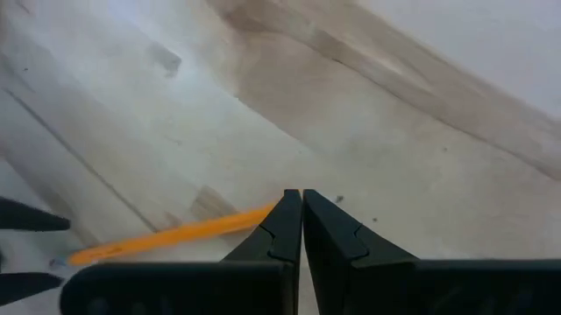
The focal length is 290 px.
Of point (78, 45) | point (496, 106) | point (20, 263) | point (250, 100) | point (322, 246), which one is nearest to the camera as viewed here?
point (322, 246)

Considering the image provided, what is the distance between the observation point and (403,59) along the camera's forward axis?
4.18 inches

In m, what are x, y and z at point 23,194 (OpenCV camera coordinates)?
(-0.176, 0.026, 0.194)

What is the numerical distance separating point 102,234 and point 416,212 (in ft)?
0.56

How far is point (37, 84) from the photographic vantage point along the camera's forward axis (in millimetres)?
180

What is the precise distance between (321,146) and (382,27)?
0.05m

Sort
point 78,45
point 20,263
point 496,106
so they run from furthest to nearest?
1. point 20,263
2. point 78,45
3. point 496,106

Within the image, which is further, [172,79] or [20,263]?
[20,263]

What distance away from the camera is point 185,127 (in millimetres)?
143

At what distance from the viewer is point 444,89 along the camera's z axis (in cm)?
10.2

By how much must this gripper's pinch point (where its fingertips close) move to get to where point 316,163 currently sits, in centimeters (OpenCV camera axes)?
(0.5, -1.6, 1.2)

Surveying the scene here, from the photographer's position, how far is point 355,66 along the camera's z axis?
0.11m

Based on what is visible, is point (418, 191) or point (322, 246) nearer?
point (322, 246)

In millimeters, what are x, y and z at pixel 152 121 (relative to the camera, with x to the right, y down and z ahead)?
(-67, -19, 150)

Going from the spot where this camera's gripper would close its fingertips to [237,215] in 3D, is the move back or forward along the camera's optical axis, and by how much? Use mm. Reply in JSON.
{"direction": "forward", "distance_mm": 27}

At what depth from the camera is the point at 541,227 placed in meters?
0.10

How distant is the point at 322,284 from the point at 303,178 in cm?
5.1

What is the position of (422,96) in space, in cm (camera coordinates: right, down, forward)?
(5.3, -2.2, 10.5)

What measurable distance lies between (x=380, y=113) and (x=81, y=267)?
198 mm

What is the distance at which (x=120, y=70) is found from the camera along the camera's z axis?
0.509ft

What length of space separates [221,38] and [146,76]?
0.156ft

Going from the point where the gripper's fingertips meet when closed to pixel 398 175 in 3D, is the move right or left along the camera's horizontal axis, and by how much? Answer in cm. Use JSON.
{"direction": "right", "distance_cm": 3.6}

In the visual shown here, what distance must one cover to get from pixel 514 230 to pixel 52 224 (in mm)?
224

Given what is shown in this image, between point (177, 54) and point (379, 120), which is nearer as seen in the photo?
point (379, 120)

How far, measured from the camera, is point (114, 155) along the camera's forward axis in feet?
0.53

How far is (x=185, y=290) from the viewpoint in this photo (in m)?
0.04

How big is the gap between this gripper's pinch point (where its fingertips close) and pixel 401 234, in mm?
39
